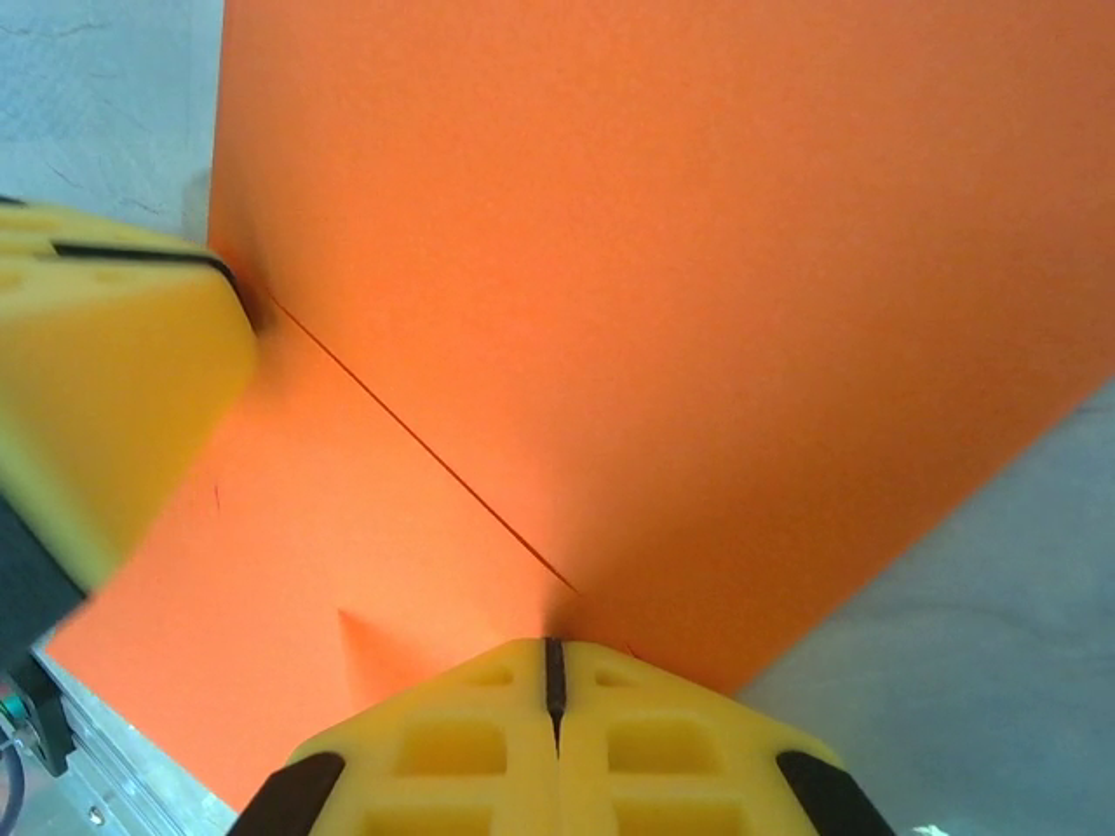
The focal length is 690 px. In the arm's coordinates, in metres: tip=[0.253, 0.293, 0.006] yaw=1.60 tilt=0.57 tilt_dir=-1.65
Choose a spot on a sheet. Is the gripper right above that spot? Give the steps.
Sheet: at (662, 262)
Where the gripper would land: (563, 674)
Gap right in the picture ≈ 0.013 m
Gap up in the picture ≈ 0.057 m
Picture right, in the arm's axes = (cos(yaw), sin(yaw)) = (cos(1.60), sin(1.60)) = (-0.029, 1.000)
Picture up, in the arm's axes = (-sin(yaw), cos(yaw)) = (-1.000, -0.029)
Move = gap right * picture right + gap up * picture up = 0.013 * (-0.029, 1.000) + 0.057 * (-1.000, -0.029) = (-0.057, 0.011) m
New position = tip + move = (0.253, 0.293) + (-0.057, 0.011) = (0.196, 0.304) m
Length of the move = sqrt((-0.057)^2 + 0.011^2) = 0.058 m
Lined up (within 0.02 m)? 0.058 >= 0.02, so no
